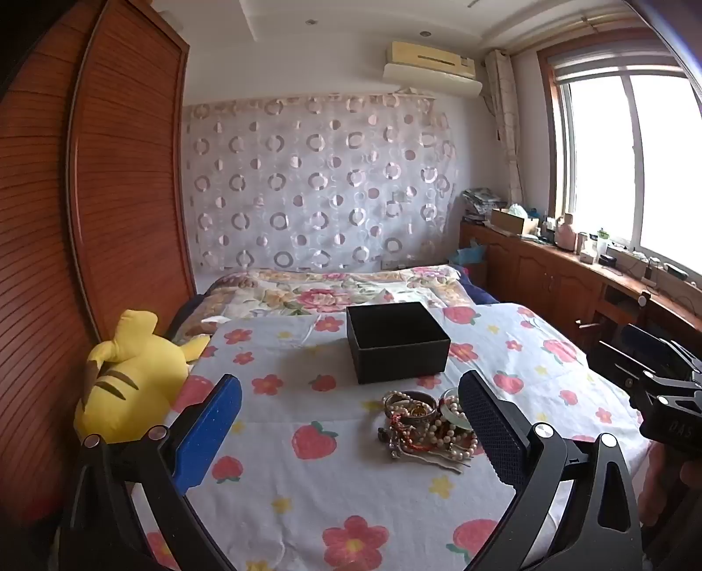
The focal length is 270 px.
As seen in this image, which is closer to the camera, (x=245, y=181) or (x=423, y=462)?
(x=423, y=462)

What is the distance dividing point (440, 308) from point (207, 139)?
219.8 cm

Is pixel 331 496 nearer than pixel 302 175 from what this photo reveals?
Yes

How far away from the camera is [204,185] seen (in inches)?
72.13

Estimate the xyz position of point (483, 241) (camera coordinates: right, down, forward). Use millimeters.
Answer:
(1074, -463, 1959)

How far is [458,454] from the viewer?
0.23 m

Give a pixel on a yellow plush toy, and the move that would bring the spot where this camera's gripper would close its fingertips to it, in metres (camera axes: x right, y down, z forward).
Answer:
(127, 378), offset (-0.508, 0.146, 0.309)

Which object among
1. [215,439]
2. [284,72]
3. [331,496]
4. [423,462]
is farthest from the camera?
[284,72]

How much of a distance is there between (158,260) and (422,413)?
3.684 feet

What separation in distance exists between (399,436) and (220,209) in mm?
2203

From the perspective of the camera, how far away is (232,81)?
152.1 cm

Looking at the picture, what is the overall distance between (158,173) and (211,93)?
4.586 ft

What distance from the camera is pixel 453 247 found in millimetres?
2325

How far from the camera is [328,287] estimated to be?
4.610 feet

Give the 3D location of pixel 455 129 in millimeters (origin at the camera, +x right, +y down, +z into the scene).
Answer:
(925, -1497, 1917)

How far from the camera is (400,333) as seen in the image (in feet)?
1.48

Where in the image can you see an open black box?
[397,343]

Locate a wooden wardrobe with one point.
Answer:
[114, 184]

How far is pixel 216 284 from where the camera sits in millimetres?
1388

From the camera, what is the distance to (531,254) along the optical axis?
1448 millimetres
